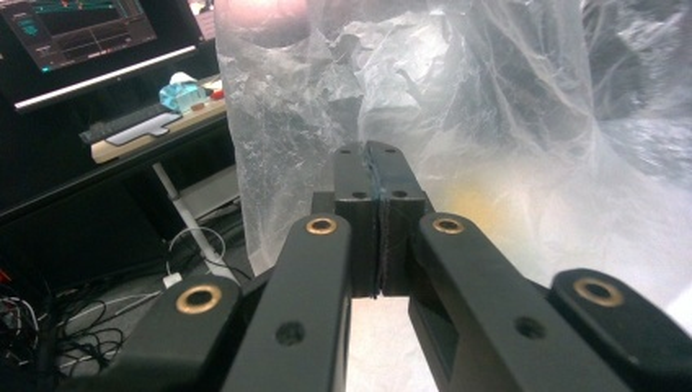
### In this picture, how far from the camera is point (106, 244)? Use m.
~1.522m

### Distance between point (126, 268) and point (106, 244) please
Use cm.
~14.8cm

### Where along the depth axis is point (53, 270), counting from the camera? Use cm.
~153.1cm

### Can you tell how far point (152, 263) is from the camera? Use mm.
~1591mm

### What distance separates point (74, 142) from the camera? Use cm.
~131.0cm

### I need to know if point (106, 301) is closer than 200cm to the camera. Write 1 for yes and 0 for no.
1

